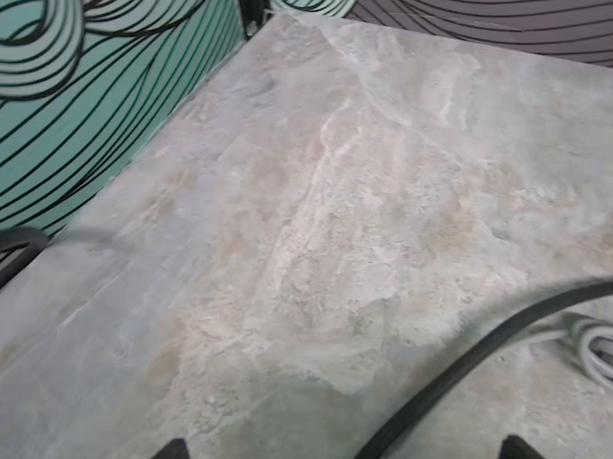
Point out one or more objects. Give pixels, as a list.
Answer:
- black cord (396,427)

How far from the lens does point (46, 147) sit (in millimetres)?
263

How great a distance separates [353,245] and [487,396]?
9.9 centimetres

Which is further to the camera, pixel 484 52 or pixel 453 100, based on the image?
pixel 484 52

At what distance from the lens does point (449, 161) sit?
0.232 metres

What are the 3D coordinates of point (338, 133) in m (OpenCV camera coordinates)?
(0.026, -0.067, 0.258)

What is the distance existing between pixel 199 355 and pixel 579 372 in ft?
0.595

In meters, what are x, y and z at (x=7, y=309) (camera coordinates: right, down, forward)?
(-0.153, 0.040, 0.189)

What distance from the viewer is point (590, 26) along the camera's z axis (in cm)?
31.7

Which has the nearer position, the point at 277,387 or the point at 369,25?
the point at 277,387

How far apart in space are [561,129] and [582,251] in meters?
0.115

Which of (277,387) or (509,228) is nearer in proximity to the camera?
(277,387)

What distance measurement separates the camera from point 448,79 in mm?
294

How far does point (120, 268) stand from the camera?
0.198 m

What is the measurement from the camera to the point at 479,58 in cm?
31.3

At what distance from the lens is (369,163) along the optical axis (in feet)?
0.776

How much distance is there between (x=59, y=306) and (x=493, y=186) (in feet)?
0.863

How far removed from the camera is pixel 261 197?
223 millimetres
